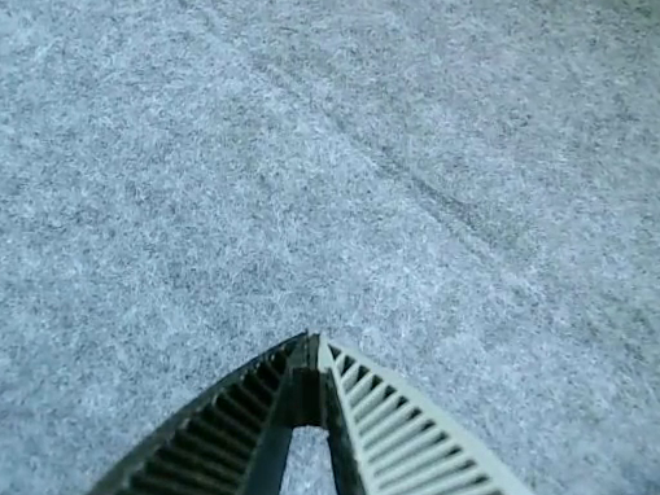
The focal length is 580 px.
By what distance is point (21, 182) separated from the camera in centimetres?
17.4

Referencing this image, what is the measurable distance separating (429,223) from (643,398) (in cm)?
8.0

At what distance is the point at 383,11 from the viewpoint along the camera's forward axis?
0.221 meters

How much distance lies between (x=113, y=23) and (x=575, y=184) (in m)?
0.165

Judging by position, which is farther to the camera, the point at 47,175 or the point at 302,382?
the point at 47,175

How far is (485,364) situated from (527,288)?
0.096 ft

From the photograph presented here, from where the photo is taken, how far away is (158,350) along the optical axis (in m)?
0.157

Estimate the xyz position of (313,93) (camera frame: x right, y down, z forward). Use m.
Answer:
(-0.006, -0.052, 0.200)

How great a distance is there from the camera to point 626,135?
210 millimetres

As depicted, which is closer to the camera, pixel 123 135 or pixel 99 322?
pixel 99 322

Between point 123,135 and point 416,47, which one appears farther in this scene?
point 416,47

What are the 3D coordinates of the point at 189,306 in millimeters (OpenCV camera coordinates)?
(-39, 16, 163)

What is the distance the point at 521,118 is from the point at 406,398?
137mm

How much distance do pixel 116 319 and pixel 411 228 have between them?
0.090 metres

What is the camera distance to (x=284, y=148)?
189 millimetres

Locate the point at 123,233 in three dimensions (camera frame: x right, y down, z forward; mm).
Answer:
(-59, -4, 170)

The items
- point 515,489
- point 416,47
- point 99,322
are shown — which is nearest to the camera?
point 515,489

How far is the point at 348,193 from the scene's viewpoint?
0.185 meters

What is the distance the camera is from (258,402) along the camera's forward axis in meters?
0.107

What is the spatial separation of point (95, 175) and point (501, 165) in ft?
0.424

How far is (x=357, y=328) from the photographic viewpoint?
165mm

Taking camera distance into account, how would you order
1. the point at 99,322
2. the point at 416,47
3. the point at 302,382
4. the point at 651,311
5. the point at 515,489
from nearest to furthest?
the point at 515,489
the point at 302,382
the point at 99,322
the point at 651,311
the point at 416,47

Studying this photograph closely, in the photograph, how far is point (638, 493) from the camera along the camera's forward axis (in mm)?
156
